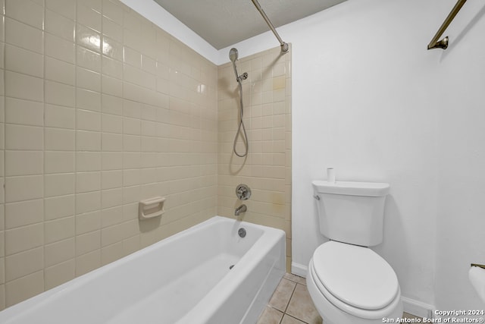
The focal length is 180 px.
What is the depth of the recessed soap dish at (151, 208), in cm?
119.3
